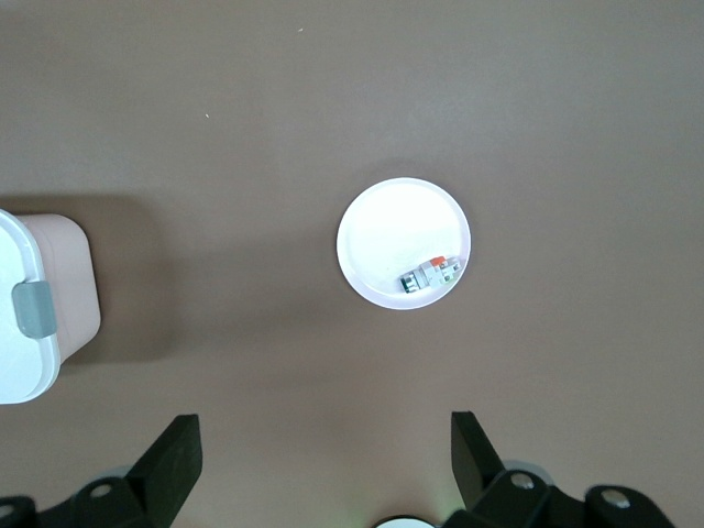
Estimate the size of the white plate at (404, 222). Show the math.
Actual size ≈ 18.5 cm
Edge pixels: (337, 244), (470, 244)
Size in pixels = 470 - 337 = 133 px
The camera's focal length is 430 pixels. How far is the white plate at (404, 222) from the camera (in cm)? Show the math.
Distance = focal length × actual size / size in pixels = 430 × 18.5 / 133 = 59.8 cm
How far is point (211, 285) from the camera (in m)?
0.626
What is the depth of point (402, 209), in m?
0.593
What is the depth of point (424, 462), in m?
0.680
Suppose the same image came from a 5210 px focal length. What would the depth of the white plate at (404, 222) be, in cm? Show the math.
Distance = focal length × actual size / size in pixels = 5210 × 18.5 / 133 = 724.7 cm
